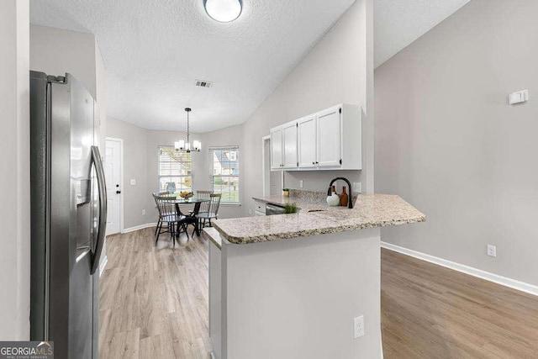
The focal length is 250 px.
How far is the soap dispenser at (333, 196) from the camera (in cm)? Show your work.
Endpoints: (333, 185), (333, 206)
Real size ≈ 24.7 cm
Size in pixels = 206 - 185 = 21 px
Depth = focal length * real size / size in pixels = 250 * 24.7 / 21 = 294.0 cm
